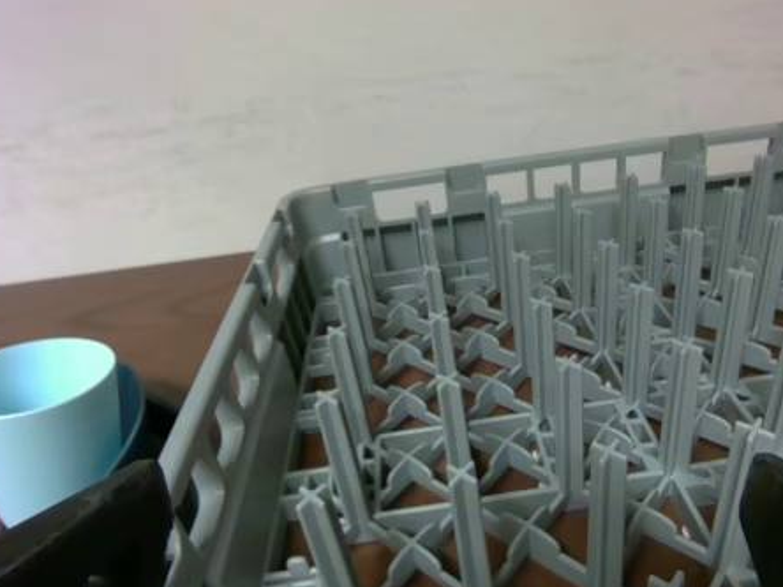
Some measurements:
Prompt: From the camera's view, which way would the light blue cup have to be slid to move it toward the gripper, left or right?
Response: right

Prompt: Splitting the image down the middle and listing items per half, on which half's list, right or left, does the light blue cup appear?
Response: left

